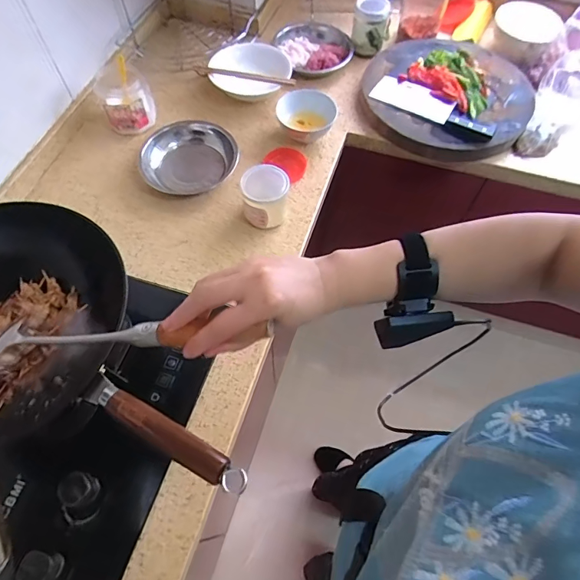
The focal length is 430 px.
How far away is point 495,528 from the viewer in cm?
24.1

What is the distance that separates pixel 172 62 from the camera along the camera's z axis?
1.066 m

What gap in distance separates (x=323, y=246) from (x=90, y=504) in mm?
926

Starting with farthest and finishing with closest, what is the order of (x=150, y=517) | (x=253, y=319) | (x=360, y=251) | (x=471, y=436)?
(x=150, y=517), (x=360, y=251), (x=253, y=319), (x=471, y=436)

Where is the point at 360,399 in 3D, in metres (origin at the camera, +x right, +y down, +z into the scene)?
(0.226, 0.349, 1.365)

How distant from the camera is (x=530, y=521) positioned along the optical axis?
22.4 centimetres

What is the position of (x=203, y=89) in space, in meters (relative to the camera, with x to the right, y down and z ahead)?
(-0.205, -0.476, 1.017)

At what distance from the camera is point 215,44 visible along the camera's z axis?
1.128 metres

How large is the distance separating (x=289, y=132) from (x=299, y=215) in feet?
0.614

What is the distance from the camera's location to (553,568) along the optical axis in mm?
200

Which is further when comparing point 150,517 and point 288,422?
point 288,422

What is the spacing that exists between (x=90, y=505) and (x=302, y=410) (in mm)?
840

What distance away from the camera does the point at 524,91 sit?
988 millimetres

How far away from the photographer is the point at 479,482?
0.865 ft

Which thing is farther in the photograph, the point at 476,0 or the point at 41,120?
the point at 476,0

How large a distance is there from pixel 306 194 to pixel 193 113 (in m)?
0.377

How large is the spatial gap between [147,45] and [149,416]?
1.010 metres

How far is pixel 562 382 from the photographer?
0.270 m

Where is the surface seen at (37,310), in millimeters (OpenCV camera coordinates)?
(-361, 29, 611)

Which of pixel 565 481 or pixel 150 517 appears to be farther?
pixel 150 517

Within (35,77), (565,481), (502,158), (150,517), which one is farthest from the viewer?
(502,158)

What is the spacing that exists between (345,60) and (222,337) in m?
0.959

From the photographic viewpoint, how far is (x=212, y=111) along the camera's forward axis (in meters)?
1.014
